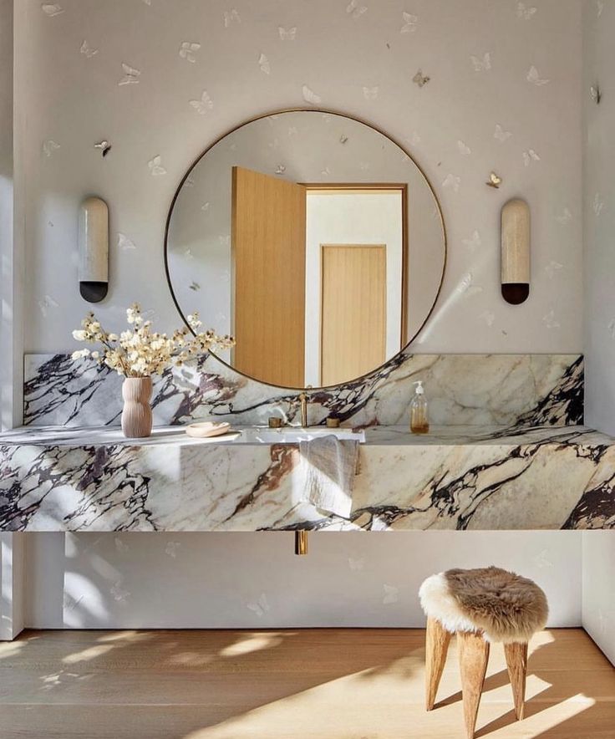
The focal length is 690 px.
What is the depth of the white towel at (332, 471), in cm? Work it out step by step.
Endpoints: (330, 435), (330, 515)
Actual size ≈ 26.5 cm
Size in the image = 515 - 435 = 80 px
Distance from the camera = focal length * actual size / size in the image = 690 * 26.5 / 80 = 228.6 cm
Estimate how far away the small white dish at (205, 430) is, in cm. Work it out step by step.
Endpoints: (185, 431), (230, 429)
Actual size ≈ 16.6 cm
Size in the image = sqrt((230 - 185)^2 + (431 - 429)^2) = 45 px
Distance from the camera = focal length * actual size / size in the image = 690 * 16.6 / 45 = 254.5 cm
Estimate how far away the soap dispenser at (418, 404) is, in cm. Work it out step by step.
Endpoints: (419, 381), (419, 434)
Actual size ≈ 21.0 cm
Size in the image = 434 - 381 = 53 px
Distance from the camera = focal length * actual size / size in the image = 690 * 21.0 / 53 = 273.4 cm
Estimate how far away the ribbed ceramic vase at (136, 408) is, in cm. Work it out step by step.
Endpoints: (136, 376), (136, 438)
Actual size ≈ 22.6 cm
Size in the image = 438 - 376 = 62 px
Distance from the camera = focal length * actual size / size in the image = 690 * 22.6 / 62 = 251.5 cm
